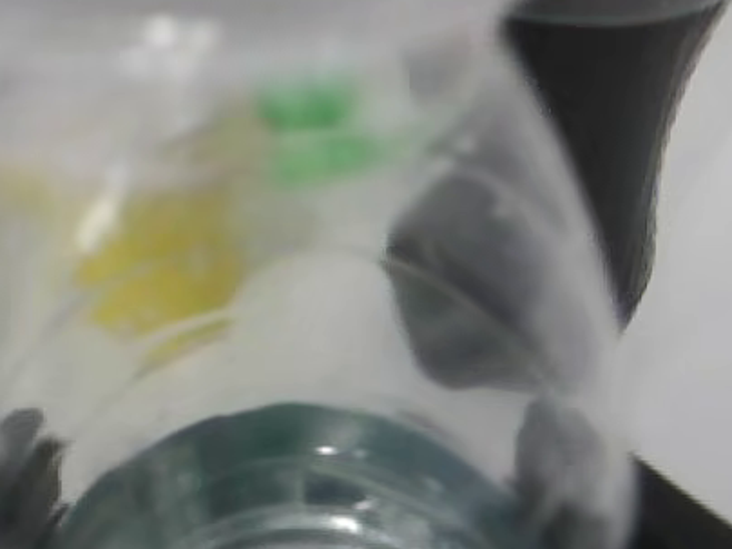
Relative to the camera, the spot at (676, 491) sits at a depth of 95 mm.
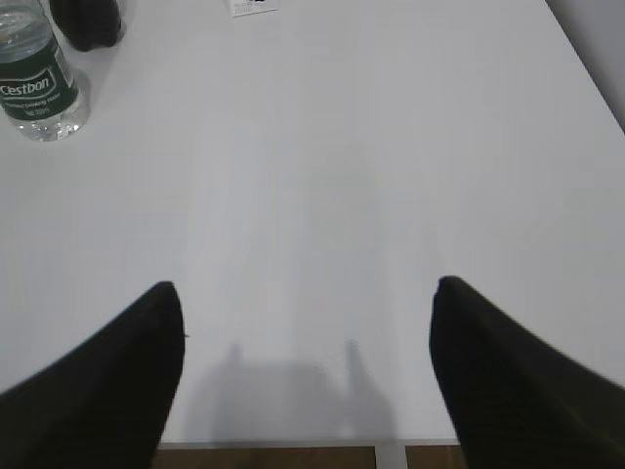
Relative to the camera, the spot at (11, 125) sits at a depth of 398 mm.
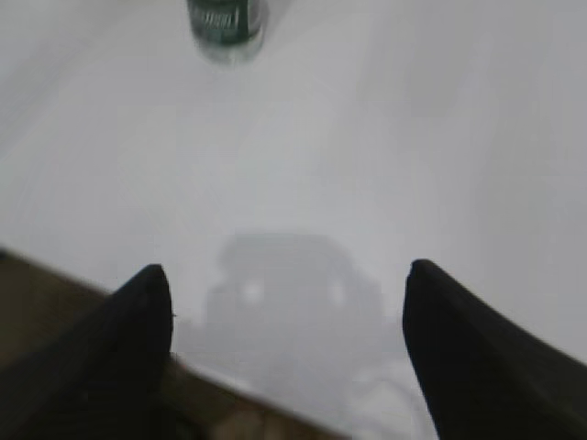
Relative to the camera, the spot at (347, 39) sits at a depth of 397 mm.
